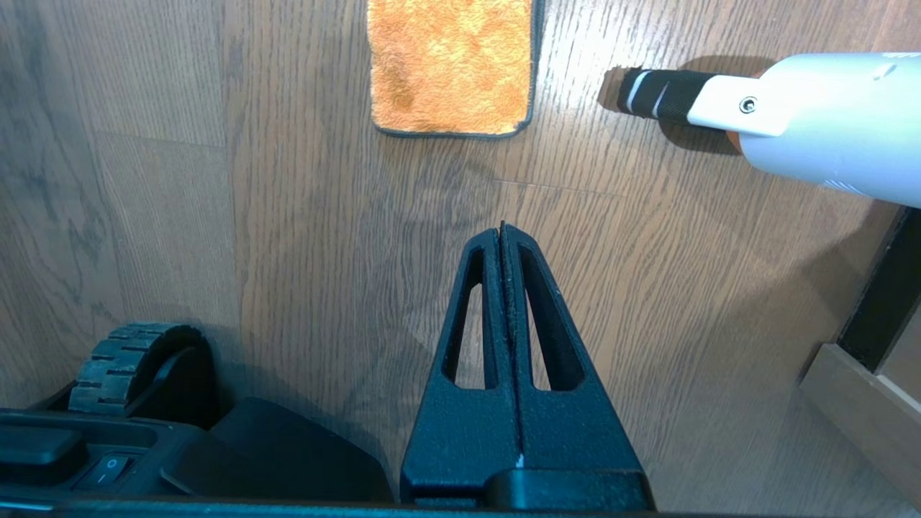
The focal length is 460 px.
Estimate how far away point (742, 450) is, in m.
0.54
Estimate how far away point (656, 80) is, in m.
0.33
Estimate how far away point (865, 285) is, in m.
0.46
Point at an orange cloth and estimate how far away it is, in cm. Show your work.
Position in the image: (451, 64)
Edges: (371, 68), (536, 68)
Span in the image = 536 − 371 = 165 px
Actual span ≈ 14.0 cm
Distance from the camera = focal length × actual span / span in the image = 460 × 14.0 / 165 = 39.0 cm
